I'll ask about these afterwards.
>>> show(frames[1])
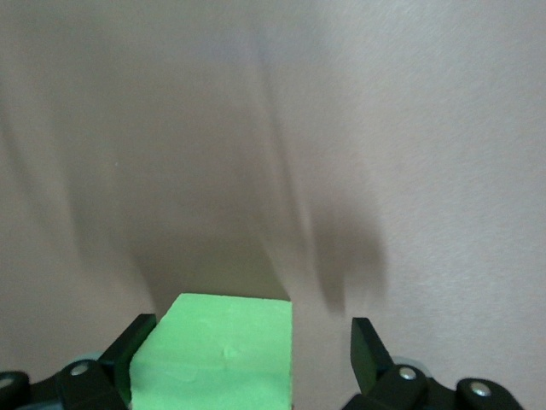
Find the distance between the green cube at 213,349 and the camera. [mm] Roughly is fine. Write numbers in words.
One hundred twenty-eight millimetres.
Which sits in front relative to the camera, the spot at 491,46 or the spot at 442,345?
The spot at 491,46.
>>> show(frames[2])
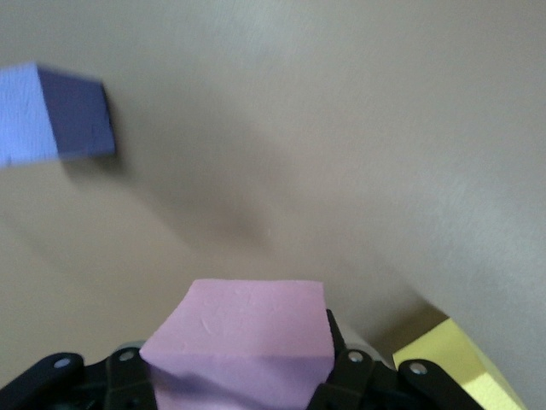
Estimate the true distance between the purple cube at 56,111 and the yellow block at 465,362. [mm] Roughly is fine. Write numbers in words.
Three hundred twenty-eight millimetres.
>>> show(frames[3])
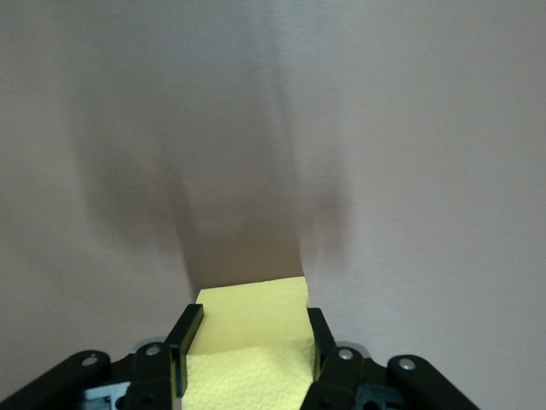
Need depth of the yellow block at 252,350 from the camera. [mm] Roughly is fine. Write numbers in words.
One hundred twenty-two millimetres.
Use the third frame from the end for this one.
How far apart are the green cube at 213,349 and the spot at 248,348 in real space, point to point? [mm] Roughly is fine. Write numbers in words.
Thirteen millimetres.
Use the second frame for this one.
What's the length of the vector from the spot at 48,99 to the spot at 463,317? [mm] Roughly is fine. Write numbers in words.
Three hundred forty-seven millimetres.
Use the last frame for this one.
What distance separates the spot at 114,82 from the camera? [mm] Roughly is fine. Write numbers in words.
One hundred seventy-three millimetres.
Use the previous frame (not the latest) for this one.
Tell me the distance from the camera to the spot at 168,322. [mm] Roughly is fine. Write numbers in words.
One hundred thirty millimetres.
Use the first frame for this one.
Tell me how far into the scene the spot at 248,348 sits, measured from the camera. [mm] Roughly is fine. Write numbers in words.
One hundred thirty millimetres.
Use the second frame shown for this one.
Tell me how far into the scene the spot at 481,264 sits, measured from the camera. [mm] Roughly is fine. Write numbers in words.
Two hundred fifty-five millimetres.
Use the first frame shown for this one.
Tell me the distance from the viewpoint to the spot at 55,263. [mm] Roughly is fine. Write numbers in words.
One hundred ninety-four millimetres.
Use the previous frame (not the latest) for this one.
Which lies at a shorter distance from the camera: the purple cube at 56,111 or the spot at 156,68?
The purple cube at 56,111.
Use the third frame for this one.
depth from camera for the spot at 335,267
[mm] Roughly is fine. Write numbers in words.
One hundred eighty-five millimetres.
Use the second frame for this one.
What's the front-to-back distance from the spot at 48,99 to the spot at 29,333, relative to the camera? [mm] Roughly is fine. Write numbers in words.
One hundred twenty-six millimetres.
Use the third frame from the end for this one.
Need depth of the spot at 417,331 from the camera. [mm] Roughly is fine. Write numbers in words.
One hundred sixty-three millimetres.
